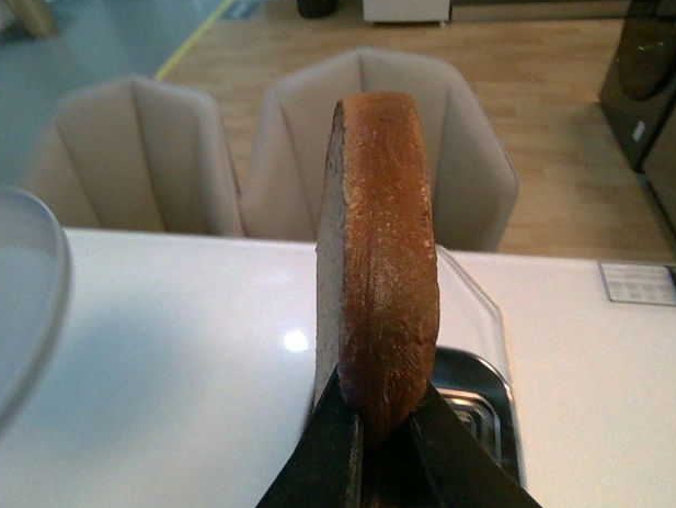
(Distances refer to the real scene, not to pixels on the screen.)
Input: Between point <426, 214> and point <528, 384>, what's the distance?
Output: 0.510 m
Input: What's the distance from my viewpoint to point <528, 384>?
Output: 0.517 m
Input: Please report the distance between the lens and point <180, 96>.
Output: 0.761 m
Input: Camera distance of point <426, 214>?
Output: 0.083 m
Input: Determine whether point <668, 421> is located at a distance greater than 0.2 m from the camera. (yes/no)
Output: yes
